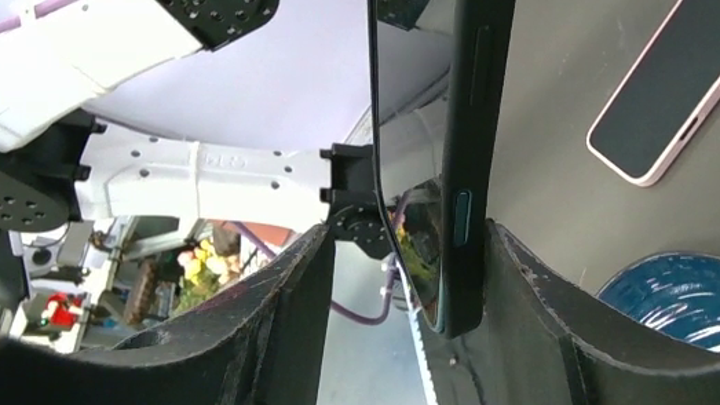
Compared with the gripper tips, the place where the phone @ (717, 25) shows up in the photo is higher.
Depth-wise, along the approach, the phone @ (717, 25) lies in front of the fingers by 231 millimetres.
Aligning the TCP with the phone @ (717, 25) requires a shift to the right.
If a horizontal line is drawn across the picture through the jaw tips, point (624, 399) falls below it.
